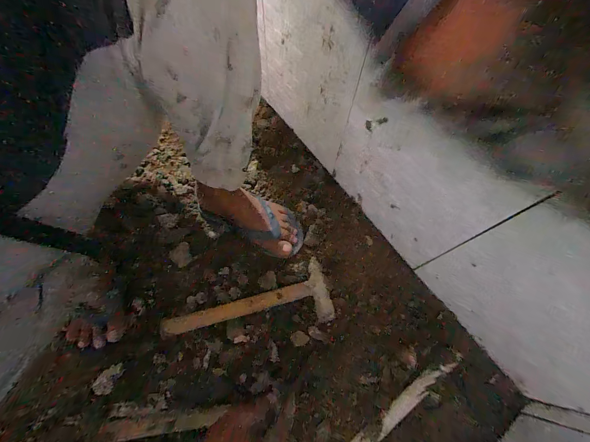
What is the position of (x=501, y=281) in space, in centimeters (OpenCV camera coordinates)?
(26.7, 7.9, 34.4)

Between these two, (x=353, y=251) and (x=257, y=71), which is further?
(x=353, y=251)

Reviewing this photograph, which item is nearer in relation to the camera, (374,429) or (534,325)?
(534,325)

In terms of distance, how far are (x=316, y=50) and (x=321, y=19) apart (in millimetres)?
44

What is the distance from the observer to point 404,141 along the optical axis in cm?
35.0

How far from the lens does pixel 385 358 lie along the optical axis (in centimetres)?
49.2

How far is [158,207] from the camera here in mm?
586

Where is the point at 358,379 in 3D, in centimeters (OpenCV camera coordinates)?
(11.6, 29.0, 48.4)

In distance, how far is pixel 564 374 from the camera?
33.8 cm

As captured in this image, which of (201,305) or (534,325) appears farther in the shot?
(201,305)

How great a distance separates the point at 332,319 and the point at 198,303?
25.0 centimetres

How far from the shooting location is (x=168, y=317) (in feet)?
1.567

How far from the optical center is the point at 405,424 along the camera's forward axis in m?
0.433

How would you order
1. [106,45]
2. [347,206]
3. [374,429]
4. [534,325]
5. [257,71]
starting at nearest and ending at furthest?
[106,45], [257,71], [534,325], [374,429], [347,206]

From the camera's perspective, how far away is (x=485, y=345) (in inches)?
17.40

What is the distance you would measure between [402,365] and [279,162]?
496 millimetres

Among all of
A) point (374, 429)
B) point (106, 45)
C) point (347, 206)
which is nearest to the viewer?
point (106, 45)

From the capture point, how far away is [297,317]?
1.619 feet

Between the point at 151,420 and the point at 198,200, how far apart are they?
0.398 m

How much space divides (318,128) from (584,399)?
21.64 inches

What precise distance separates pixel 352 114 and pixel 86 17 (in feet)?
1.064

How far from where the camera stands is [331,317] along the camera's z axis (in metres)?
0.481

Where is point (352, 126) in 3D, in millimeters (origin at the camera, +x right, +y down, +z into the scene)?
(93, -152, 428)
